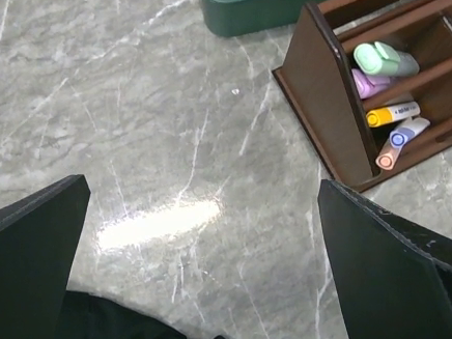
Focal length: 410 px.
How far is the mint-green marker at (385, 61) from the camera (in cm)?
28.7
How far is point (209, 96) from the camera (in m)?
0.418
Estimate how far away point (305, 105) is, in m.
0.377
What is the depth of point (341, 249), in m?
0.121
